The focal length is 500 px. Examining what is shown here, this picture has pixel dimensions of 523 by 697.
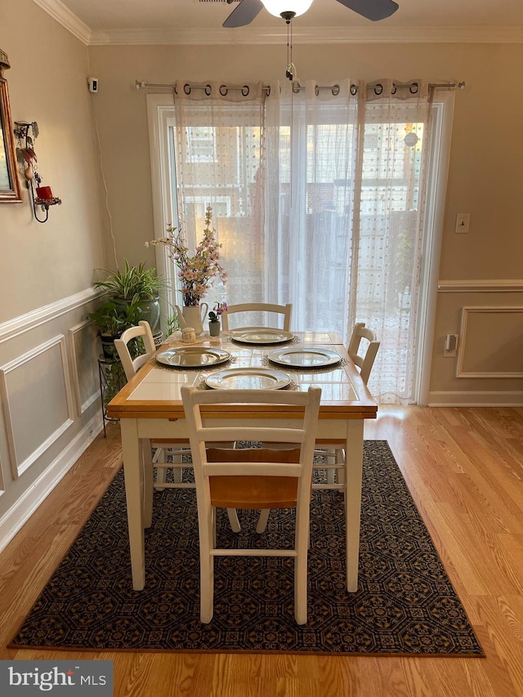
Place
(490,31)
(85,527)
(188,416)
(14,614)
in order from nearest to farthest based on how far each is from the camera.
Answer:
(188,416), (14,614), (85,527), (490,31)

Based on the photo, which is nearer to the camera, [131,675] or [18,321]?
[131,675]

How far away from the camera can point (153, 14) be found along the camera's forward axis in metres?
3.07

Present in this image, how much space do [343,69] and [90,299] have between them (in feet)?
7.63

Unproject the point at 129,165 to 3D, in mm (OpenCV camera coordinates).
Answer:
(-938, -1301, 3551)

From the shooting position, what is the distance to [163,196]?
361cm

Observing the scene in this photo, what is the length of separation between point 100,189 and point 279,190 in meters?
1.29

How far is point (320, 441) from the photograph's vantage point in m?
2.25

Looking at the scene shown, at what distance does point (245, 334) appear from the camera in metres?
2.71

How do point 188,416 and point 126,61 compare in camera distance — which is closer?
point 188,416

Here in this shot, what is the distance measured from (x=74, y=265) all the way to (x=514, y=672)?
297 cm

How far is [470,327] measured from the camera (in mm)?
3816

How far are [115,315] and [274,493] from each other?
1884 millimetres

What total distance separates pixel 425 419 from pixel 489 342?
0.80 metres

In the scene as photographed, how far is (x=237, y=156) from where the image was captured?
11.4 ft

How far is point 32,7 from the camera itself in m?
2.62

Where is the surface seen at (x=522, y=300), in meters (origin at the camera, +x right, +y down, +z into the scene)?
(1.97, -0.36, 3.76)

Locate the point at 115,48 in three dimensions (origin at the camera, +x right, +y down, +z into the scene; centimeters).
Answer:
(-99, -203, 338)

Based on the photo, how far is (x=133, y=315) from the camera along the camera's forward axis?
10.6ft

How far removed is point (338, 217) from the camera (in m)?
3.59

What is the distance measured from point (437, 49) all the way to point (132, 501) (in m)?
3.43

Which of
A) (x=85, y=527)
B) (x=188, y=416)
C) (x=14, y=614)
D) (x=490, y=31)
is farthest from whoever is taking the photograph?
(x=490, y=31)

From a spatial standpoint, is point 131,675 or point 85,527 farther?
point 85,527
